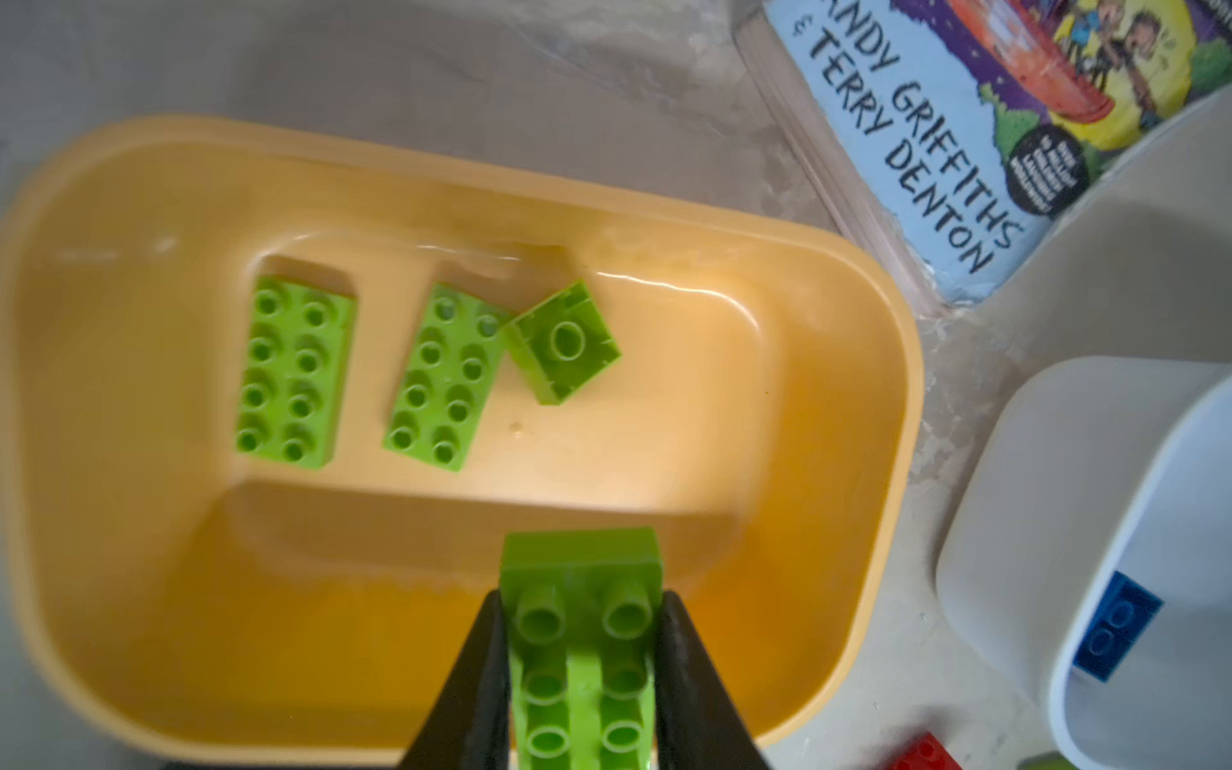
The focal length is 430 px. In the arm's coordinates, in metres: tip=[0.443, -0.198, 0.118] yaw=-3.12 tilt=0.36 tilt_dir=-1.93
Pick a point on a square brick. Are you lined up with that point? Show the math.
Square brick: at (563, 340)
Where the gripper would land: (598, 617)
Offset right in the image ≈ -0.002 m
Offset up in the image ≈ 0.053 m
Image right, in the arm's axes = (cos(yaw), sin(yaw)) = (cos(-3.12), sin(-3.12)) = (-1.000, -0.022)
Image up, in the arm's axes = (-sin(yaw), cos(yaw)) = (0.022, -1.000)
Move = offset right · image right + offset up · image up = -0.002 · (-1.000, -0.022) + 0.053 · (0.022, -1.000) = (0.003, -0.053) m
New position = tip + move = (0.443, -0.198) + (0.003, -0.053) = (0.446, -0.251) m
Distance to move = √(0.003² + (-0.053)²) = 0.053 m
Lined up (within 0.02 m)? 0.053 ≥ 0.02, so no
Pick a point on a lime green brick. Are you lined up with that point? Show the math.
Lime green brick: at (579, 561)
Where the gripper would land: (598, 617)
Offset right in the image ≈ -0.005 m
Offset up in the image ≈ 0.020 m
Image right, in the arm's axes = (cos(yaw), sin(yaw)) = (cos(-3.12), sin(-3.12)) = (-1.000, -0.022)
Image up, in the arm's axes = (-sin(yaw), cos(yaw)) = (0.022, -1.000)
Move = offset right · image right + offset up · image up = -0.005 · (-1.000, -0.022) + 0.020 · (0.022, -1.000) = (0.005, -0.020) m
New position = tip + move = (0.443, -0.198) + (0.005, -0.020) = (0.448, -0.218) m
Distance to move = √(0.005² + (-0.020)²) = 0.021 m
Lined up (within 0.02 m)? 0.021 ≥ 0.02, so no
